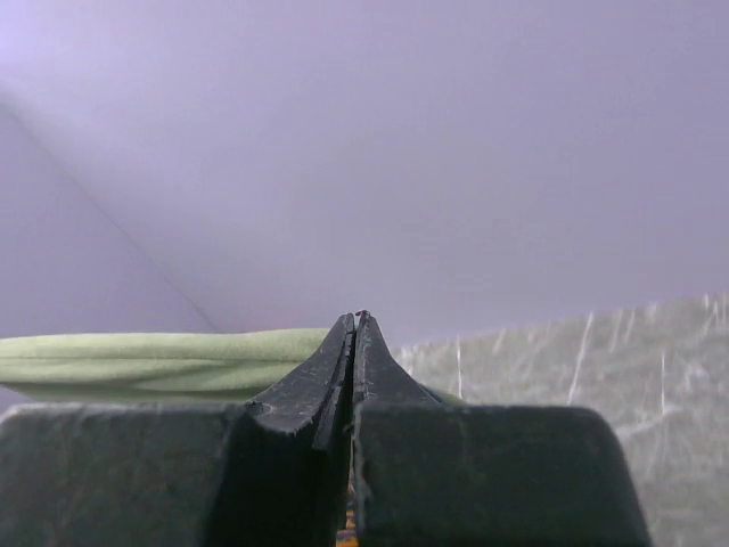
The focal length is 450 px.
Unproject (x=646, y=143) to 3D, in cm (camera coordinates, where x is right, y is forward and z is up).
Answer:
(35.1, 57.0, 16.5)

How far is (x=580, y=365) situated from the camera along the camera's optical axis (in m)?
0.690

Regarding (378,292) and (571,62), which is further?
(378,292)

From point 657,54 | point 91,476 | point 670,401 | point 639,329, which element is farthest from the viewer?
point 639,329

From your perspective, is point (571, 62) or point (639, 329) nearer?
point (571, 62)

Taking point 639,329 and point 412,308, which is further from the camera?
point 412,308

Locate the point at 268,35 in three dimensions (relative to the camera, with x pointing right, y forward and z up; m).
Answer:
(-0.145, 0.614, 0.325)

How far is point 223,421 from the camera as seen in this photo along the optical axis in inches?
1.32

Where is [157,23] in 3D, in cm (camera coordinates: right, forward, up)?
(-31.4, 64.4, 36.0)

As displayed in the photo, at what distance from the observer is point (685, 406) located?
567 millimetres

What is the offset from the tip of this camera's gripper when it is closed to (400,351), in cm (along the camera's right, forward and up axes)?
(6.1, 78.0, -14.8)

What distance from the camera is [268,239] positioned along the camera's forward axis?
0.851 meters

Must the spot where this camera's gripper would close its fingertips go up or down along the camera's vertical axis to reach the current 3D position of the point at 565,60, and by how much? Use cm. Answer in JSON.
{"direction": "up", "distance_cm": 27.2}

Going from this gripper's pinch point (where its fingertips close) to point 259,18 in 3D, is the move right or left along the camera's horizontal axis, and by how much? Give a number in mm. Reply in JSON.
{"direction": "left", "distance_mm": 150}

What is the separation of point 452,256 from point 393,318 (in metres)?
0.202

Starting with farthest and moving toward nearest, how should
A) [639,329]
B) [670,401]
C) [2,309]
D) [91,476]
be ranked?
[2,309]
[639,329]
[670,401]
[91,476]

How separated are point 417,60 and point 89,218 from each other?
0.731m

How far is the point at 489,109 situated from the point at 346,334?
550 millimetres

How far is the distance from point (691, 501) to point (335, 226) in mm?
613

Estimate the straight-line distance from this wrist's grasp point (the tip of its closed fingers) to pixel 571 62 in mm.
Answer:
531

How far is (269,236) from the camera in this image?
84.6 cm

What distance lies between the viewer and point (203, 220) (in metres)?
0.867

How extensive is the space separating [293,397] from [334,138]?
0.645 metres

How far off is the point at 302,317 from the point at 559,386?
0.530 meters

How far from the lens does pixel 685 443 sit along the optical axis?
535 millimetres

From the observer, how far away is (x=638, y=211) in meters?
0.628

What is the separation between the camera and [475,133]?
0.622 meters
